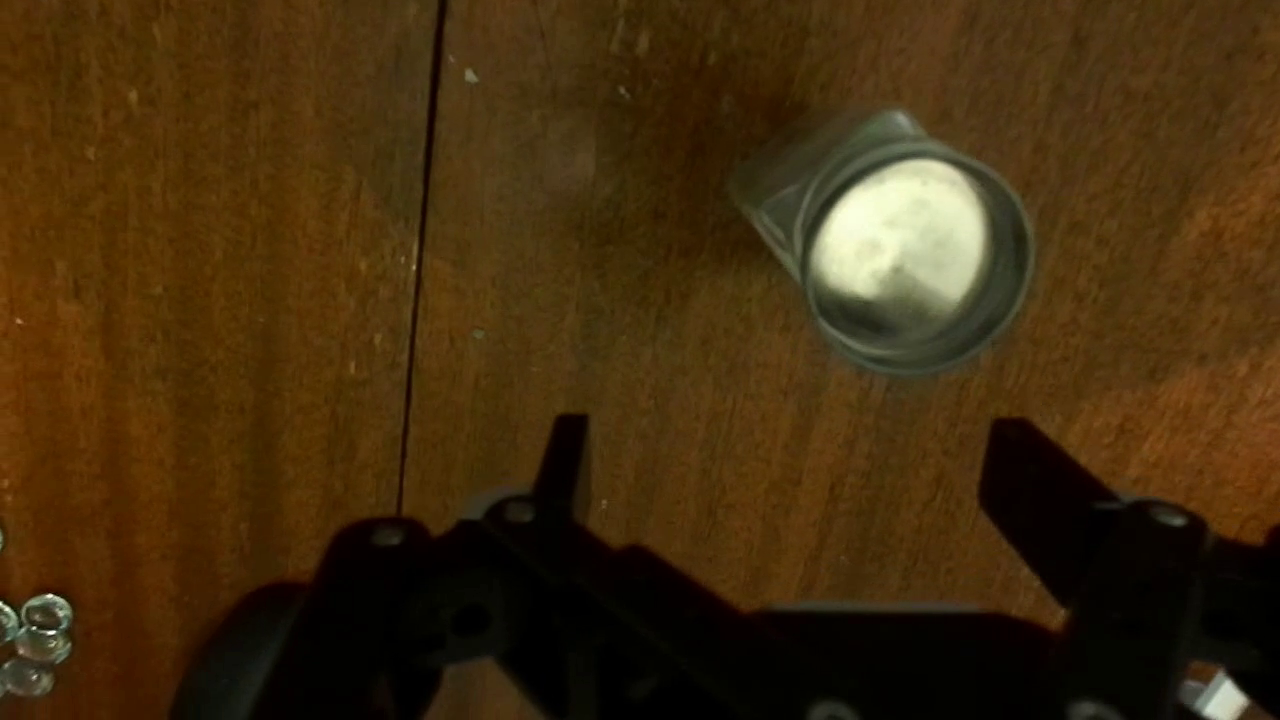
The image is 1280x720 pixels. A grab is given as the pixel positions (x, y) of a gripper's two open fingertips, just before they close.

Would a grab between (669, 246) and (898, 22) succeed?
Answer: No

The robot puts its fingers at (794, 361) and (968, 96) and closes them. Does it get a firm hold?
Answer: Yes

